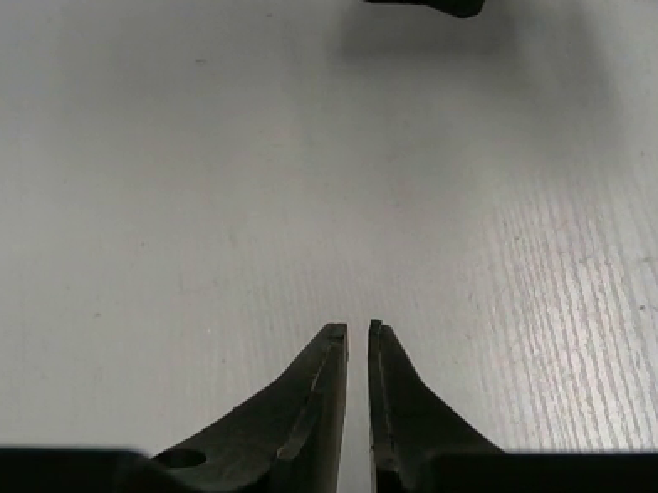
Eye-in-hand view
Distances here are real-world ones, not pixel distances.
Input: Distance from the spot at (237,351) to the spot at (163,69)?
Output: Roughly 16.4 cm
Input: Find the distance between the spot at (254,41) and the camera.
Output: Roughly 36.1 cm
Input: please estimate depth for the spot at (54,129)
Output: Roughly 37.6 cm
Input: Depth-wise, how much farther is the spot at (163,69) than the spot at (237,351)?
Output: Roughly 5.7 cm
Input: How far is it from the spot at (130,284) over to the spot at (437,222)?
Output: Roughly 15.6 cm
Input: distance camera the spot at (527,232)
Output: Roughly 29.5 cm
